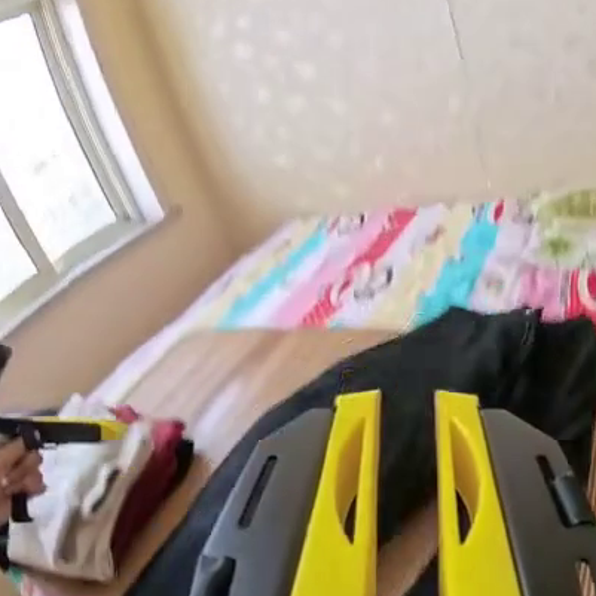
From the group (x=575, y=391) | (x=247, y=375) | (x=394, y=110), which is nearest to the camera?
(x=575, y=391)

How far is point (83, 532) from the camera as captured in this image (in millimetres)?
583

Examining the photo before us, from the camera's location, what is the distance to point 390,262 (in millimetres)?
1236

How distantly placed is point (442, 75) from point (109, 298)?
5.075 ft

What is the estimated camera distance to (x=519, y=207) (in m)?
1.237

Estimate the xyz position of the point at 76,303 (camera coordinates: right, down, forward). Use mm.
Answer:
(-937, -17, 1676)

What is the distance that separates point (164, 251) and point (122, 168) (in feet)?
1.583

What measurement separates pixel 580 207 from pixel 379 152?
2.560 ft

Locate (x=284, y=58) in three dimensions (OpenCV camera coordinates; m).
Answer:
(-0.096, -0.960, 1.577)

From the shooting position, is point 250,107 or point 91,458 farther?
point 250,107

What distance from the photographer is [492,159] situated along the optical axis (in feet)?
4.217

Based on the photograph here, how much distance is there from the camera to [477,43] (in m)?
1.125

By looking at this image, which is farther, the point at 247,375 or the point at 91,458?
the point at 247,375

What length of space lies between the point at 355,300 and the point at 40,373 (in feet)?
4.258

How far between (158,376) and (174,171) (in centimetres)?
118.3

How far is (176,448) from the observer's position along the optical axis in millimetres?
816

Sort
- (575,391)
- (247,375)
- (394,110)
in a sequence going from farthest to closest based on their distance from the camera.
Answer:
1. (394,110)
2. (247,375)
3. (575,391)

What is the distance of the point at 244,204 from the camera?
2.091 m

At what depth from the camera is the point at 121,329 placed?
179.8 cm

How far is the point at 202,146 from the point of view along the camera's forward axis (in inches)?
80.46

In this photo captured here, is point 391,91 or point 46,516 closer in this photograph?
point 46,516

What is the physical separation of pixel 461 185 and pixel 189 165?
4.393 ft

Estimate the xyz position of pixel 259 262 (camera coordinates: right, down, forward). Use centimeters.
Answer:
(-15.6, -14.4, 169.9)
